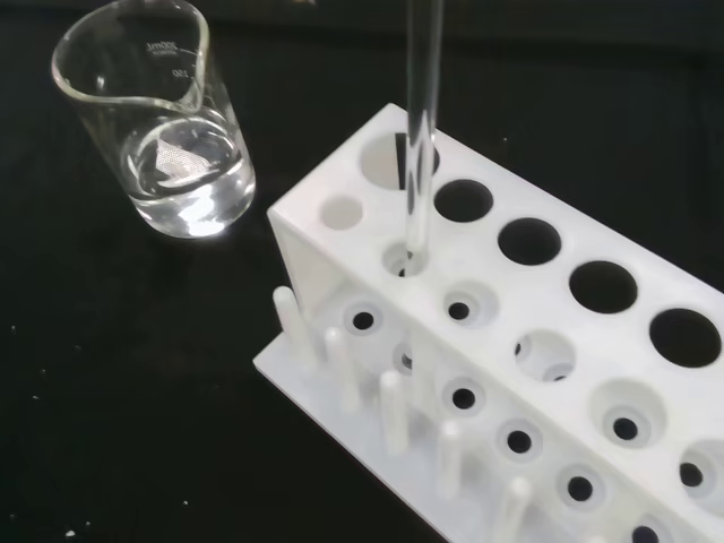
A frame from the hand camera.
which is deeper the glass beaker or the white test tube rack the glass beaker
